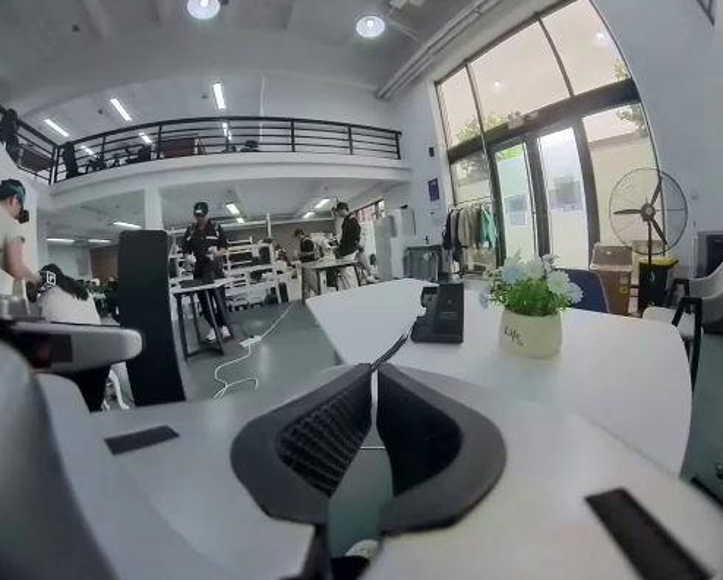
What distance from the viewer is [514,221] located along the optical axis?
10.205ft

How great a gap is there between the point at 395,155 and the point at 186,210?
5.981 metres

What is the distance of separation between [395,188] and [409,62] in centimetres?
305.3

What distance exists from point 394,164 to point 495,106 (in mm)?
2489

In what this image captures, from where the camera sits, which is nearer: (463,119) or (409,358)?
(409,358)

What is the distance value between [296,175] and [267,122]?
5.037ft

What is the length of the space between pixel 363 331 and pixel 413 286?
53.2cm

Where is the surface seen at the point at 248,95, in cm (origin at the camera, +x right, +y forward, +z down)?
(-298.1, 398.4, -471.5)

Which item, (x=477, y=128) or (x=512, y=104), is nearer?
(x=512, y=104)

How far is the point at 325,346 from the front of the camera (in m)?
2.282

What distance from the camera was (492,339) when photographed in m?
0.439

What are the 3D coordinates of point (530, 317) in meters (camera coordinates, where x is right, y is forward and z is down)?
(0.296, 0.333, 0.057)

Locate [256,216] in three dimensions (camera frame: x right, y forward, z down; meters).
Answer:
(-3.616, 6.951, -2.437)

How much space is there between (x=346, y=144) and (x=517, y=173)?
3.632 meters

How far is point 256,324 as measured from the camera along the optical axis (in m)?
3.126

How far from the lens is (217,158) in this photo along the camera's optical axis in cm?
317.9

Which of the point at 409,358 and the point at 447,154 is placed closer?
the point at 409,358

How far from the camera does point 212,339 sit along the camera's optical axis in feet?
8.455

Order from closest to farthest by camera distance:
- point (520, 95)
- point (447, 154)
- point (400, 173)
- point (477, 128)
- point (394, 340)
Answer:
point (394, 340) < point (520, 95) < point (477, 128) < point (447, 154) < point (400, 173)

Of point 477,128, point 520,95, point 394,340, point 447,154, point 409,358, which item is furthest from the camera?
point 447,154

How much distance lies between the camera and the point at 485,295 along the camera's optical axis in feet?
1.337

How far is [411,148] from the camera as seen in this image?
4503 mm

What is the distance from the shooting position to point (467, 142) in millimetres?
3399
